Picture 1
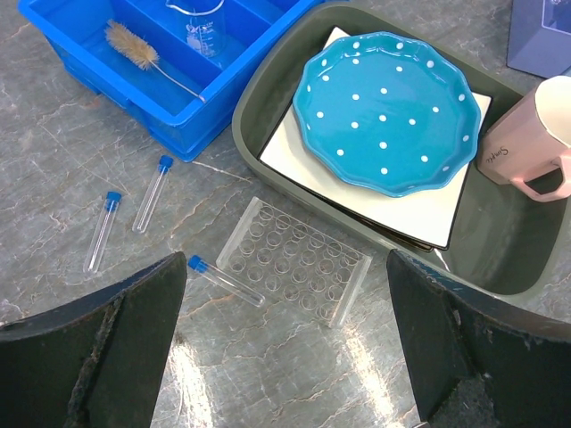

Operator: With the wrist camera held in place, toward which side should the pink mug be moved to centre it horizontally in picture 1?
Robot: left
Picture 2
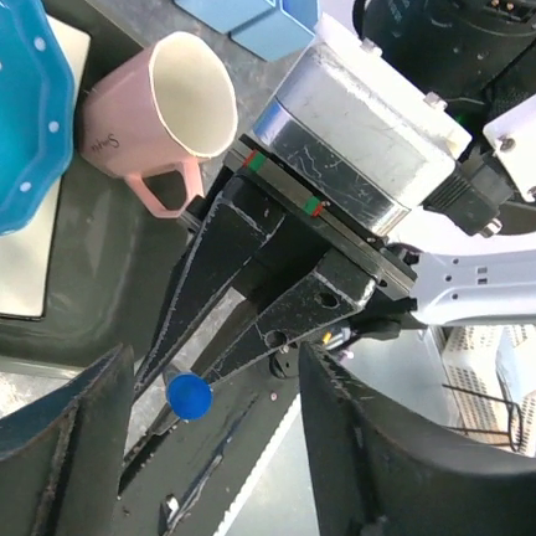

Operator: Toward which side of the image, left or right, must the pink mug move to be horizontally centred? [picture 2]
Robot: right
